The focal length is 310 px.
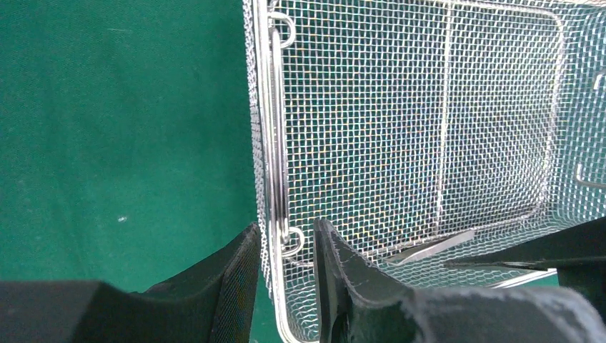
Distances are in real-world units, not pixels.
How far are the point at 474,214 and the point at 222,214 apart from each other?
0.812ft

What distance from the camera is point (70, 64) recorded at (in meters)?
0.173

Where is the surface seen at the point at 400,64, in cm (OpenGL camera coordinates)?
(7.6, 8.9, -24.9)

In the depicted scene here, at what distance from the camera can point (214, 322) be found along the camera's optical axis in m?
0.061

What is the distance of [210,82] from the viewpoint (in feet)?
0.657

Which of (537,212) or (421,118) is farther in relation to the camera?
(537,212)

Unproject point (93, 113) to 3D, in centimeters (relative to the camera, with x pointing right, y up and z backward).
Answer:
(-12.8, 3.6, -18.0)

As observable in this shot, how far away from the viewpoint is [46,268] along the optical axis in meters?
0.186

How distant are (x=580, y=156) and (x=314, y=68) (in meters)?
0.297

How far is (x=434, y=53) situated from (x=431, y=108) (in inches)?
1.79

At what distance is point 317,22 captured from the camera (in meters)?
0.218

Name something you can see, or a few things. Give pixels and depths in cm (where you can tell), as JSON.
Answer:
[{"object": "dark green cloth wrap", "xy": [121, 129], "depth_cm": 18.7}, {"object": "rectangular steel wire-mesh tray", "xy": [429, 107]}]

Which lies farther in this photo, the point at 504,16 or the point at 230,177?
the point at 504,16

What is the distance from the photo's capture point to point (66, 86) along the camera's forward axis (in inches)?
6.84

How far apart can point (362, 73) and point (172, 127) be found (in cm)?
14.3

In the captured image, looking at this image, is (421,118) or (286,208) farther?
(421,118)

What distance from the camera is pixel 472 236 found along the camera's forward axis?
1.020 feet

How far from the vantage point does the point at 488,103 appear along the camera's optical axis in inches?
11.44
